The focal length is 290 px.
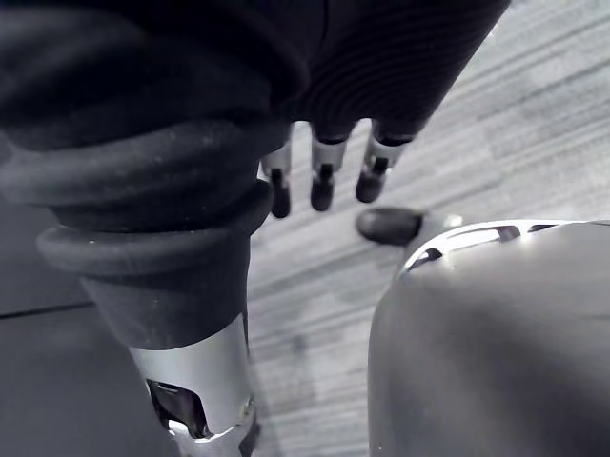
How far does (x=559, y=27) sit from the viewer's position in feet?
1.379

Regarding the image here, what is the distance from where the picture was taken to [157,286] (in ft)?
0.195

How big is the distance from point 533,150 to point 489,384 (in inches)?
19.46

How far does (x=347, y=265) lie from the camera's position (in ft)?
1.805

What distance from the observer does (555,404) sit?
8.4cm

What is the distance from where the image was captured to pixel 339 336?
0.562 metres

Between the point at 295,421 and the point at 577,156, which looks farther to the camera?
the point at 295,421

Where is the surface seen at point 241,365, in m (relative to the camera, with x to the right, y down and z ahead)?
(-0.016, 0.037, 0.084)

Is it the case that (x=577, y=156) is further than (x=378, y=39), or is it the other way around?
(x=577, y=156)

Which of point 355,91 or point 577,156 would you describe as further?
point 577,156

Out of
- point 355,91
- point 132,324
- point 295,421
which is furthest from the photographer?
point 295,421

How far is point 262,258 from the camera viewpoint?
2.020ft

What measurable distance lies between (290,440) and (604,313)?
0.656m

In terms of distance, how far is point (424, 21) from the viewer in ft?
0.202

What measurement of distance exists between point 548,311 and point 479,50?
1.695ft

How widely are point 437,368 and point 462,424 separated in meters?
0.026

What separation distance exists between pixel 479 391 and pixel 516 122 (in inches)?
20.03

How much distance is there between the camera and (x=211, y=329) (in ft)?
0.234

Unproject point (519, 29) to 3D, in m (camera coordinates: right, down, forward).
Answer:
(0.350, -0.333, 0.439)

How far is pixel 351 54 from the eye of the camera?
0.067 m

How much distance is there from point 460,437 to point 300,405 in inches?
23.01

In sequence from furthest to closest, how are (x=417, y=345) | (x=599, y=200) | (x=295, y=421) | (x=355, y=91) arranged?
(x=295, y=421) → (x=599, y=200) → (x=417, y=345) → (x=355, y=91)

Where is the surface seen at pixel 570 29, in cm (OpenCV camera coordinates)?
(41.4, -32.2, 41.6)
